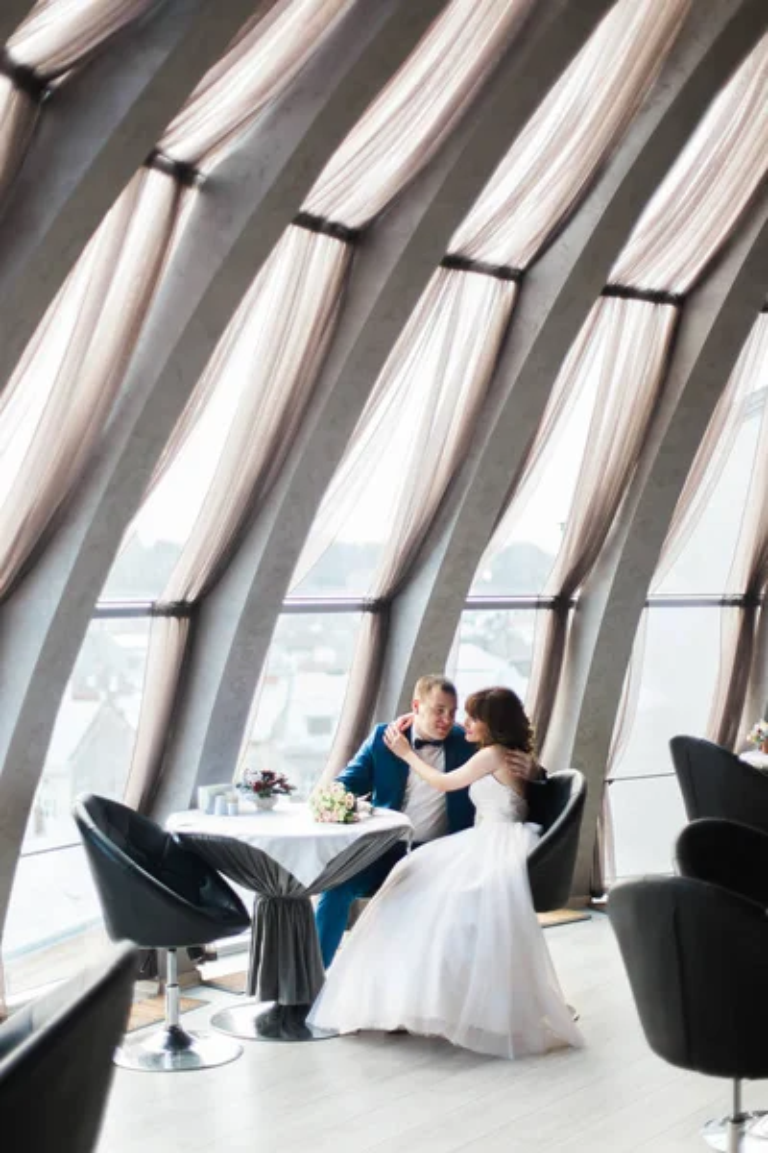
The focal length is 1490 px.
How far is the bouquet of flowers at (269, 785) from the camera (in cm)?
691.0
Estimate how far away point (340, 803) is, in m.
6.531
